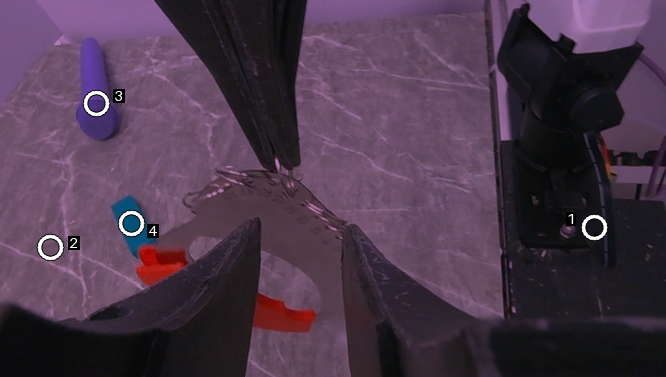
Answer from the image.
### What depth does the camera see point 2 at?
~0.481 m

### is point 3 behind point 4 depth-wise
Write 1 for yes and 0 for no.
1

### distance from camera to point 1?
~0.366 m

